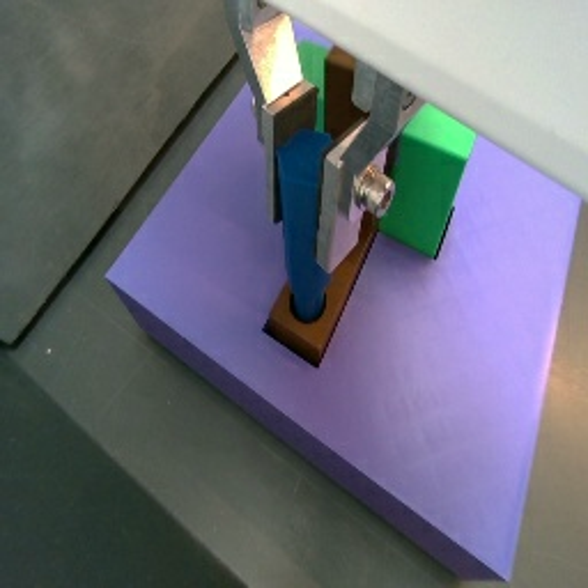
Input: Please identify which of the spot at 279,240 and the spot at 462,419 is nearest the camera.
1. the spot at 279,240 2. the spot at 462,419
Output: 2
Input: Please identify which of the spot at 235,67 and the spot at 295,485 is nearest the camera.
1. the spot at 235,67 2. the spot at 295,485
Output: 2
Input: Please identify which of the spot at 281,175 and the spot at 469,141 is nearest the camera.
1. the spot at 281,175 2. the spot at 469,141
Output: 1
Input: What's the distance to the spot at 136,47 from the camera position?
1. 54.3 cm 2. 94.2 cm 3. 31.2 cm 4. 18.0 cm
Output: 3
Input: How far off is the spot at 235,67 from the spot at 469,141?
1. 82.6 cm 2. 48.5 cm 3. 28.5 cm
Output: 3
